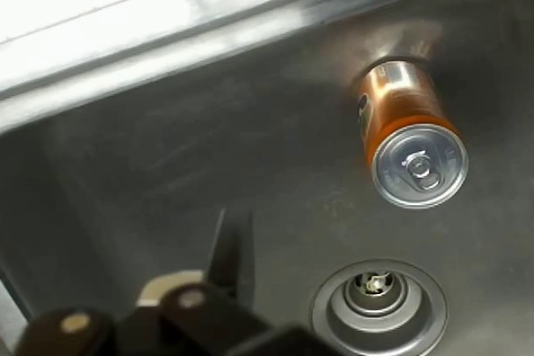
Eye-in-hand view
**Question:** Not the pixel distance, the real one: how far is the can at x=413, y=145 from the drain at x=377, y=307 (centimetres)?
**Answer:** About 26.5 cm

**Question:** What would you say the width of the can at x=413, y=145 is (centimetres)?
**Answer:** About 4.8 cm

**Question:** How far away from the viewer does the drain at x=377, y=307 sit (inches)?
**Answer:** About 23.0 in

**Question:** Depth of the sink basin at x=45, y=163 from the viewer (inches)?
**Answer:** About 17.1 in

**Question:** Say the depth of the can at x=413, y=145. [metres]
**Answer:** About 0.360 m

